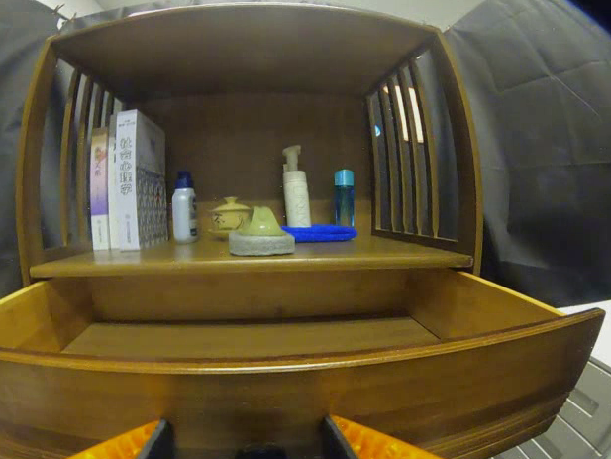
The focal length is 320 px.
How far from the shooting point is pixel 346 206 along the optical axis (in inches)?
23.60

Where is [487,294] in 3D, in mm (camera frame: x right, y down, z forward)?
(194, 66, 295)

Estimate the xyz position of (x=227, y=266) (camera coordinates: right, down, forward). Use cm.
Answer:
(-7.9, 4.2, 32.2)

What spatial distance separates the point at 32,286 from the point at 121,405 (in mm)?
252

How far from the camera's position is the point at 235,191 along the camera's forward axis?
65.9 centimetres

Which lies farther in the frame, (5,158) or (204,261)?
(5,158)

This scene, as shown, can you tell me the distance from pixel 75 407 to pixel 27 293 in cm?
21.7

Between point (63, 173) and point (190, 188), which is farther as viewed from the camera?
point (190, 188)

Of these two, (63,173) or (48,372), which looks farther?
(63,173)

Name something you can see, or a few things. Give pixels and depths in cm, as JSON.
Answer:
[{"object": "blue cloth", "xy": [321, 232], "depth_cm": 52.5}, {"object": "white pump bottle", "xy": [297, 185], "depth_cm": 58.9}, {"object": "countertop", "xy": [412, 257], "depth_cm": 36.0}, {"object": "small yellowish lidded pot", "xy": [228, 214], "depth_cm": 53.4}, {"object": "slim blue bottle", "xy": [344, 196], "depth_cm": 59.6}, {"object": "blue cap", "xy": [185, 181], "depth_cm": 52.1}]

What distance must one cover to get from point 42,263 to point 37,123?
0.209 m

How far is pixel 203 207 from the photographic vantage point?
2.128 ft

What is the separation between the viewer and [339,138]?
69.1cm

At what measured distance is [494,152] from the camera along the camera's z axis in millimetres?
1012

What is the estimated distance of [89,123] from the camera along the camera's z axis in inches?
17.51

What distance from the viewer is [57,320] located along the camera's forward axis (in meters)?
0.290

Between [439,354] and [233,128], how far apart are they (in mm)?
643

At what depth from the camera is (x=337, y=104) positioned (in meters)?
0.687
